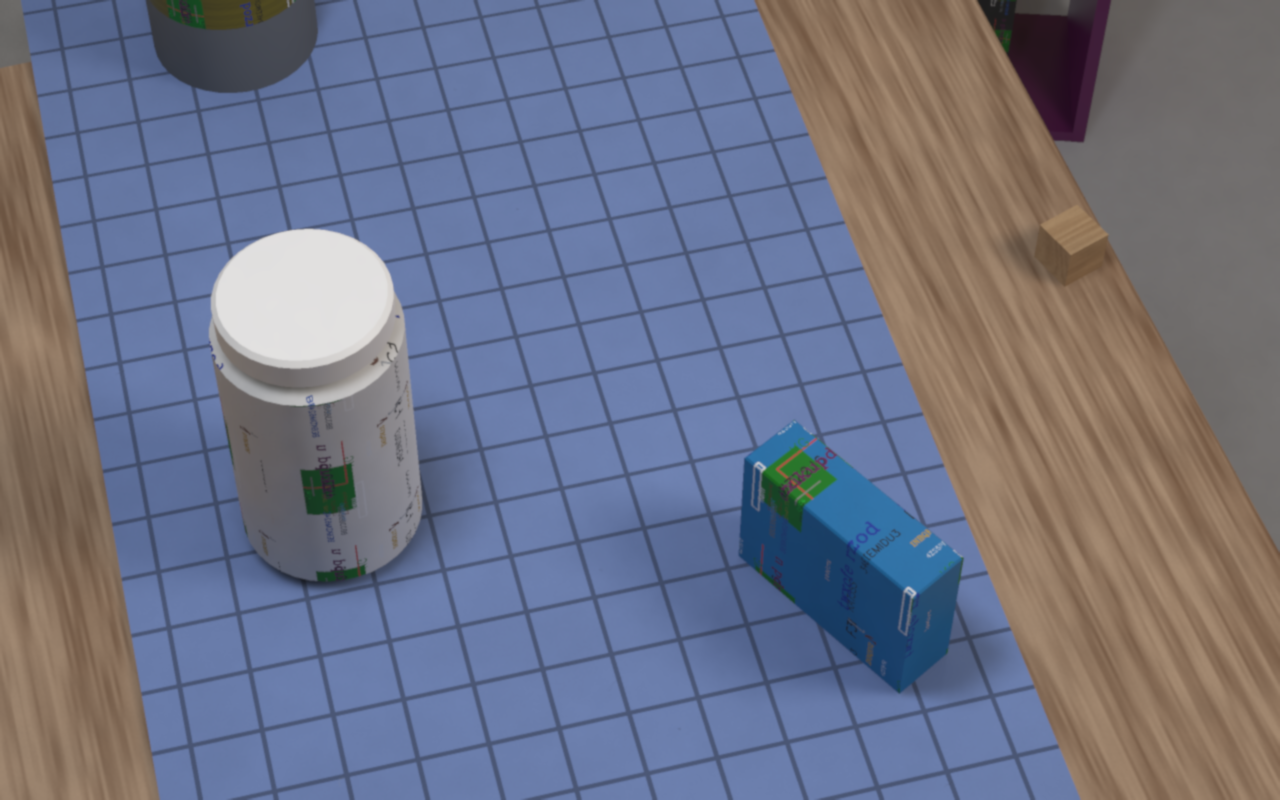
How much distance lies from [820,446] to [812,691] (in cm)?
9.5

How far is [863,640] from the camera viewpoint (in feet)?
3.449

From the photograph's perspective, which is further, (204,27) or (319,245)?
(204,27)

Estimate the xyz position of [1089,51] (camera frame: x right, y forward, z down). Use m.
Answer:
(0.397, 2.420, -0.308)

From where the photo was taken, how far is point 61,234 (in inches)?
47.27

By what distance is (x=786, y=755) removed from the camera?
103.8cm

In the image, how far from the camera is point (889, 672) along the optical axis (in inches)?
41.33

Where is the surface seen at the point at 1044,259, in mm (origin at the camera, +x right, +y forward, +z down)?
(175, 1189, -61)

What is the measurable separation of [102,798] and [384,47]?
403 millimetres

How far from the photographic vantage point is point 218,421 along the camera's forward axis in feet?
3.721

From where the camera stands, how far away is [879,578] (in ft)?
3.324

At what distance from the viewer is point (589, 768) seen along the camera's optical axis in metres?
1.034

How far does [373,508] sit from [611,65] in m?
0.301

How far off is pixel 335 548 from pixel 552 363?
0.143 m

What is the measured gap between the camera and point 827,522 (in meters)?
1.022

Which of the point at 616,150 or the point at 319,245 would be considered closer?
the point at 319,245

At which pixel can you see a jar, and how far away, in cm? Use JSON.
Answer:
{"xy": [317, 403], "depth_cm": 99.0}
